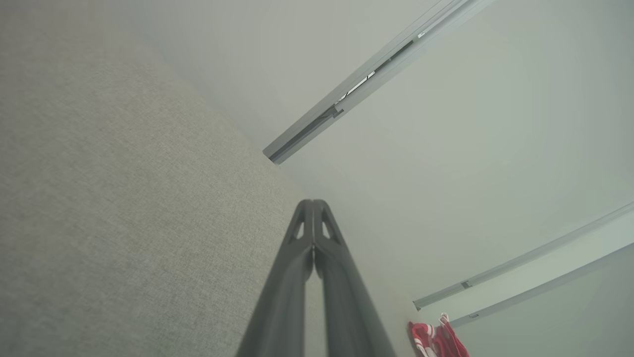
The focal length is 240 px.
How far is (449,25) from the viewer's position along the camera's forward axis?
538 millimetres

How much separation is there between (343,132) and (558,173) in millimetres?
685

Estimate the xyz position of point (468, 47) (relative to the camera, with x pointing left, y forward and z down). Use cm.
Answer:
(-36.2, 56.3, -29.5)

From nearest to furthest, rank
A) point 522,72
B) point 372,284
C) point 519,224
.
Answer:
1. point 372,284
2. point 522,72
3. point 519,224

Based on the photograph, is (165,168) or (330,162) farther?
(330,162)

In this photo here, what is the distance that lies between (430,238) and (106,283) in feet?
3.069

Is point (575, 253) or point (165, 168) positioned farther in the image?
point (575, 253)

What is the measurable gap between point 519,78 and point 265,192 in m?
0.676

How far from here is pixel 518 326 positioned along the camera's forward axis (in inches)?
38.36

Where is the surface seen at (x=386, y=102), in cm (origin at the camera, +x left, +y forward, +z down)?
(-18.6, 64.1, -18.3)

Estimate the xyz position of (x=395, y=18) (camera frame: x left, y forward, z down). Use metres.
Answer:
(-0.174, 0.526, -0.337)

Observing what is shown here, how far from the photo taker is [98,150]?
0.602 ft

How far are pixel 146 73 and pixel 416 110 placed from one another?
23.47 inches

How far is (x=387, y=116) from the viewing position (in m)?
0.661

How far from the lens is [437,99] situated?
631 mm

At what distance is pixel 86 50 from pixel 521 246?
1265 millimetres

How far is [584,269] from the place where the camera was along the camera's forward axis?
0.830m

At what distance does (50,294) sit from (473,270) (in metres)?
1.187

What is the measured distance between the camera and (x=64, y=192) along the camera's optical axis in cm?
15.0

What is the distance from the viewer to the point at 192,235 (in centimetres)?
20.6

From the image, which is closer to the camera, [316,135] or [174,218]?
[174,218]

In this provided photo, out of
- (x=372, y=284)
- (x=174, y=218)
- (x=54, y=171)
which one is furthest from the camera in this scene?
(x=372, y=284)

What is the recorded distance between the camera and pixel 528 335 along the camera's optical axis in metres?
0.983
